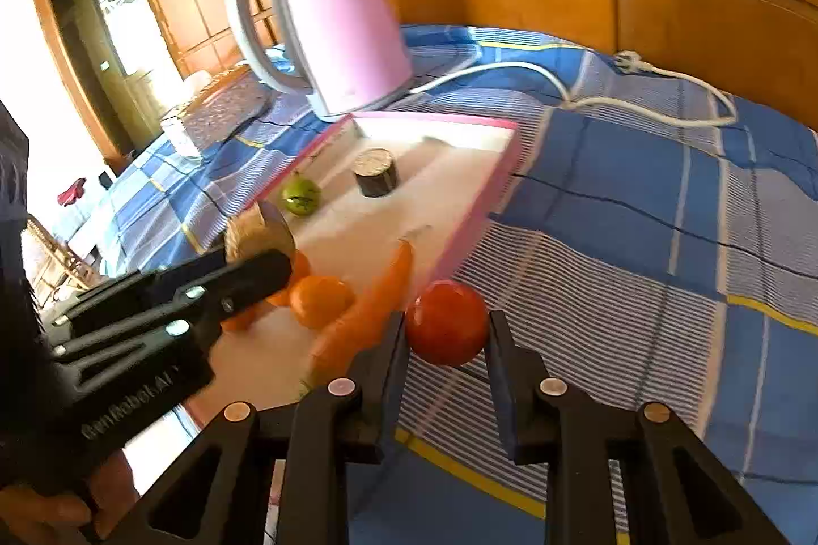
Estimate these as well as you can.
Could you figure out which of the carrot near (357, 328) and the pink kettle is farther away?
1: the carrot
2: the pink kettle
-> 2
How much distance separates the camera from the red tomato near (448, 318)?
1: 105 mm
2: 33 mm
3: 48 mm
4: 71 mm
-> 1
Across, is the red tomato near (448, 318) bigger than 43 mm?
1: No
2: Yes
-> 1
